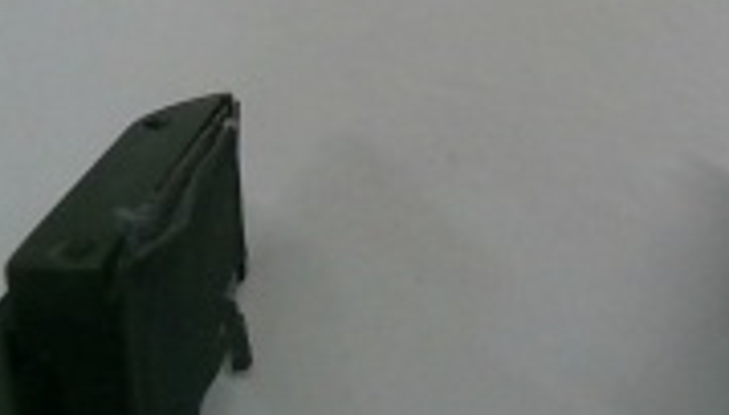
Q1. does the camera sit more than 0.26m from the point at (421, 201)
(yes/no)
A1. No

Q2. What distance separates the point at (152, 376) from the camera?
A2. 0.070m

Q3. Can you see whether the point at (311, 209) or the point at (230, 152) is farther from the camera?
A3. The point at (311, 209)

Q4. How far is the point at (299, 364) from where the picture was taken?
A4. 0.108m

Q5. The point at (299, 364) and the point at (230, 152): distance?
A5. 0.031m

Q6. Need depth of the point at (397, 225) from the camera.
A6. 0.113m

